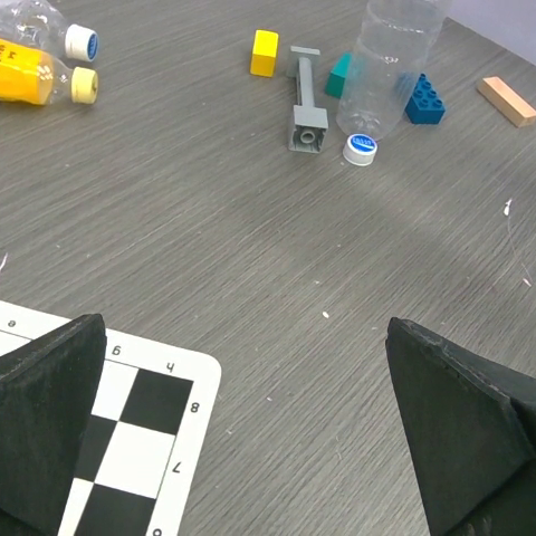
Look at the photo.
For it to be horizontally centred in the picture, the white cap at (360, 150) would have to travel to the left.
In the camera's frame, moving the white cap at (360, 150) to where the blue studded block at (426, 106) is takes 8.1 centimetres right, 5.9 centimetres up and 4.9 centimetres forward.
